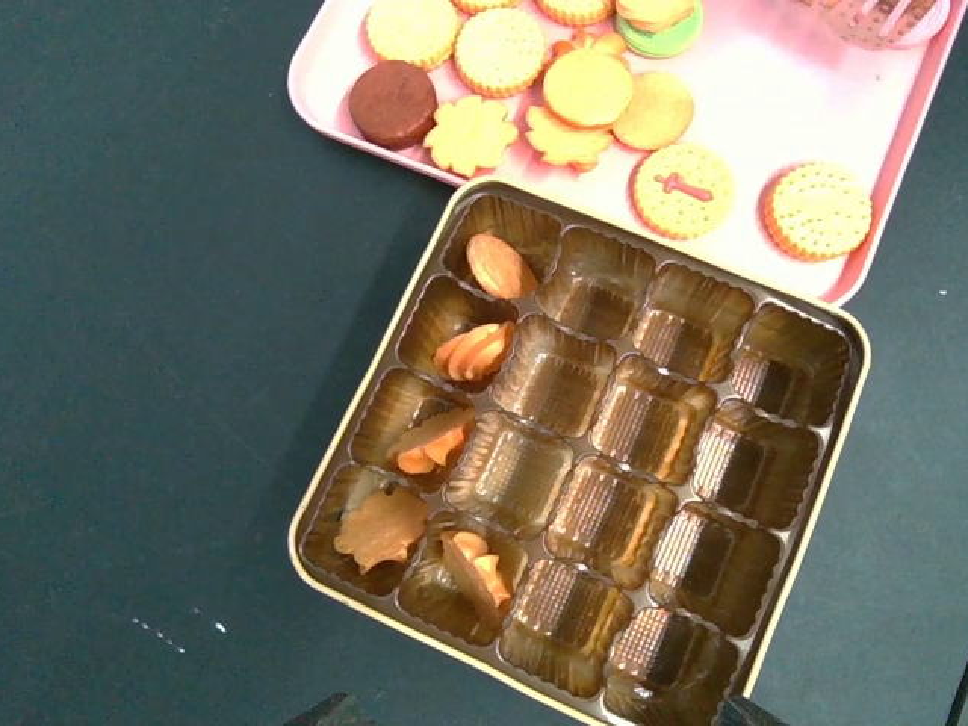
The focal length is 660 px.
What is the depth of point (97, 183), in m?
0.34
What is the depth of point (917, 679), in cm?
28.3
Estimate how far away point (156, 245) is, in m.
0.34
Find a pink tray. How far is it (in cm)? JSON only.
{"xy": [805, 99], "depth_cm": 33.1}
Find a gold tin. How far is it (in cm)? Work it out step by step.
Position in the image: (636, 480)
Opposite edges: (363, 381), (803, 551)
Size in the image = sqrt((803 - 363)^2 + (551 - 381)^2) = 472 px
True size: about 18.0 cm
Distance = focal length * true size / size in the image = 660 * 18.0 / 472 = 25.2 cm
